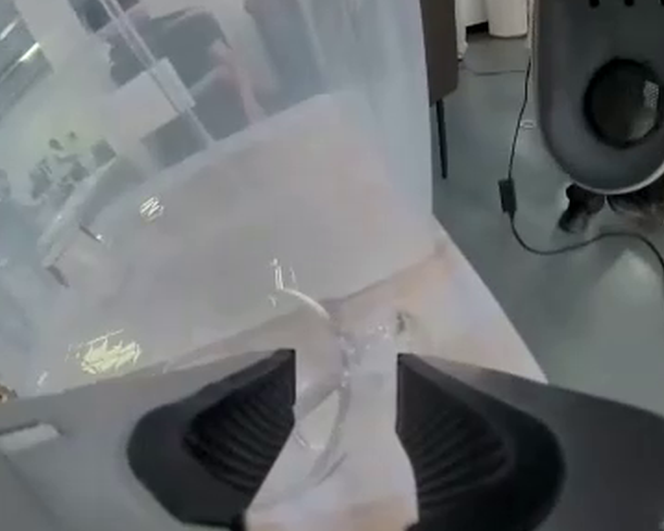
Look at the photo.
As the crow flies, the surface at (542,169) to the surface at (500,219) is 41 centimeters.
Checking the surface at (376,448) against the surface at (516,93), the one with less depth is the surface at (376,448).
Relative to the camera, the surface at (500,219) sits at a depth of 104 centimeters.
